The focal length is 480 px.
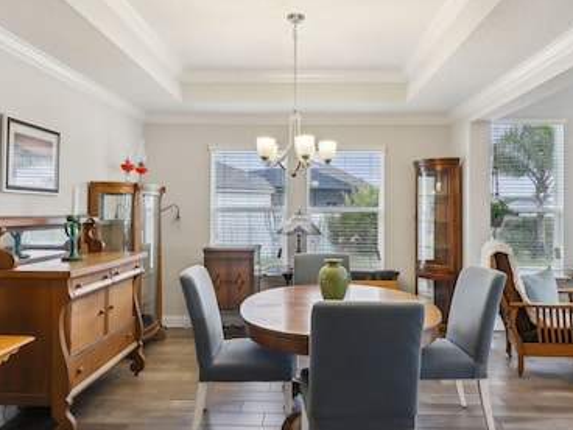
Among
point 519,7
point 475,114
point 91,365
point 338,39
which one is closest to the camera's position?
point 519,7

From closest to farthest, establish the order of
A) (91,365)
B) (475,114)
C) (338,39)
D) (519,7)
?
(519,7) → (91,365) → (338,39) → (475,114)

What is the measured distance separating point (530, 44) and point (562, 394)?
2445 millimetres

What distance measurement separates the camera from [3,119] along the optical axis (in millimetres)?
2970

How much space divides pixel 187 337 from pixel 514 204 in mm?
3770

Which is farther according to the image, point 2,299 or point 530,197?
point 530,197

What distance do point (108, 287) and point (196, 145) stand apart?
2.52 metres

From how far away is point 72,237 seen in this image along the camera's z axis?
326cm

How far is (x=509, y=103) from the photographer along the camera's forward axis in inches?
158

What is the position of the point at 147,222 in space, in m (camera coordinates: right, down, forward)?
(-1.36, 0.06, 4.69)

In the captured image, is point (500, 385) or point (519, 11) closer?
point (519, 11)

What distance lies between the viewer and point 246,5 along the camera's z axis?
3.20m

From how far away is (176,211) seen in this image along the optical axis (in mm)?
5503

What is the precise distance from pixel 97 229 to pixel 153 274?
954mm

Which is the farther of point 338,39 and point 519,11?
point 338,39

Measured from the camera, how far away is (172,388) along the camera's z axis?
3554mm

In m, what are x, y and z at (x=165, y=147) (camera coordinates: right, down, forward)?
(-1.39, -0.79, 5.51)

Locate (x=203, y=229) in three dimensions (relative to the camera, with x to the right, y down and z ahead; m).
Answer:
(-0.96, 0.16, 5.51)

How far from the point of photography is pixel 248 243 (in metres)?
5.54

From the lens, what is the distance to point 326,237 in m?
5.54

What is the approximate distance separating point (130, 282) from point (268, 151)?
1513 millimetres

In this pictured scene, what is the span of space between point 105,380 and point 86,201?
149 cm

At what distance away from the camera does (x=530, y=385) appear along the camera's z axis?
358cm
